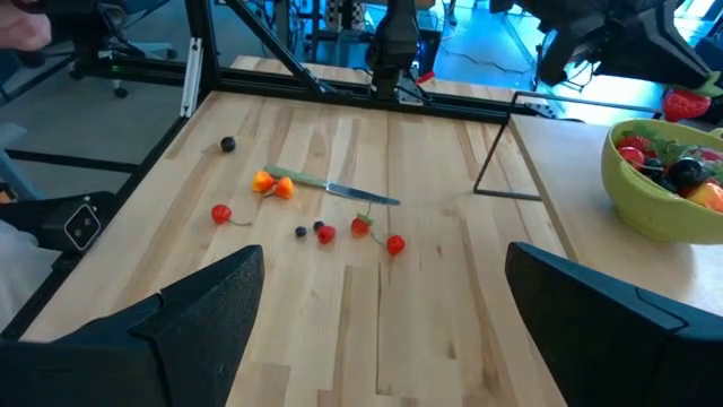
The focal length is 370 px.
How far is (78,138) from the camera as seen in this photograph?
75.71 inches

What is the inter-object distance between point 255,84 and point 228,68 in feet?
0.243

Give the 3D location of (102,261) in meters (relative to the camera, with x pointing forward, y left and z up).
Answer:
(0.436, 0.308, -0.070)

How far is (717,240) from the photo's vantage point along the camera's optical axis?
29.5 centimetres

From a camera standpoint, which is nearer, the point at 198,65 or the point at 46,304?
the point at 46,304

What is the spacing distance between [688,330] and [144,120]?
2.468 meters

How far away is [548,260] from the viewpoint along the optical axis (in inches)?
3.71

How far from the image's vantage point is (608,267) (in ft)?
1.049

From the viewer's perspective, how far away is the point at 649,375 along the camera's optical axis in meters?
0.065

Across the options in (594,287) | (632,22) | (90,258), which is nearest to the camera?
(594,287)

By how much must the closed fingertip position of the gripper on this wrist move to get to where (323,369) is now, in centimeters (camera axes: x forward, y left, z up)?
(26.5, 4.7, -15.1)

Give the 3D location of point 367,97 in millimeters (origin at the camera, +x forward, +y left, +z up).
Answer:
(765, -17, 219)

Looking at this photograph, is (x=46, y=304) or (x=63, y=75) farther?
(x=63, y=75)

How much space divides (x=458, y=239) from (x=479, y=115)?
0.358m

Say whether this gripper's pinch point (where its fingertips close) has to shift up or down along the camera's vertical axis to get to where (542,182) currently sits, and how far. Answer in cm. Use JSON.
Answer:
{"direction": "up", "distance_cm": 4.1}

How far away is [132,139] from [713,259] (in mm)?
2275

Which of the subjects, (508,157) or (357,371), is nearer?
(357,371)

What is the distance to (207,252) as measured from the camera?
46.4 centimetres

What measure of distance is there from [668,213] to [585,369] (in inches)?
11.60

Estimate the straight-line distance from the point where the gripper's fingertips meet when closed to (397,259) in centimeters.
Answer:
38.6

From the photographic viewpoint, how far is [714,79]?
0.977ft

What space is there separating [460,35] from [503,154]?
3290 mm

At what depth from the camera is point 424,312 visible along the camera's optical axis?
1.426 ft

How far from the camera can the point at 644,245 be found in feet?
1.123

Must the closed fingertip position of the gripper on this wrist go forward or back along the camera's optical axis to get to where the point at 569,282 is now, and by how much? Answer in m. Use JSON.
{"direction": "back", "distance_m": 0.025}

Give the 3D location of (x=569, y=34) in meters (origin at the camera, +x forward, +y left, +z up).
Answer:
(0.298, -0.173, 0.138)

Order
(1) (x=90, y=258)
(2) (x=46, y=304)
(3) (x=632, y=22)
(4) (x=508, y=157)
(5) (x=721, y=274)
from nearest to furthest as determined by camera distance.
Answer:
1. (3) (x=632, y=22)
2. (5) (x=721, y=274)
3. (2) (x=46, y=304)
4. (1) (x=90, y=258)
5. (4) (x=508, y=157)
